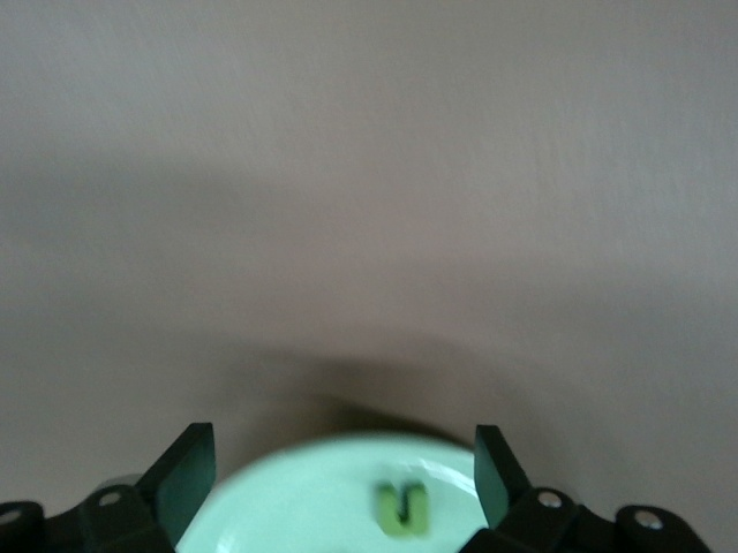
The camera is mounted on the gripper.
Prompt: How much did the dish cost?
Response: I can't tell what the dish cost from this photo.

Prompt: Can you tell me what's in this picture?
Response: A green letter-shaped piece sits on a pale mint, rounded dish on a plain greyish surface, with two dark gripper fingers at the bottom of the view.

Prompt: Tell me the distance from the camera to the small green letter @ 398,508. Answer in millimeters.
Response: 207 millimetres.

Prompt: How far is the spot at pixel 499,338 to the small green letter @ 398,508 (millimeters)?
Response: 93 millimetres.

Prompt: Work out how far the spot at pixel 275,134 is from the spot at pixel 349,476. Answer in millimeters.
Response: 155 millimetres.

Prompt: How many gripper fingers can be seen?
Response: Two fingers

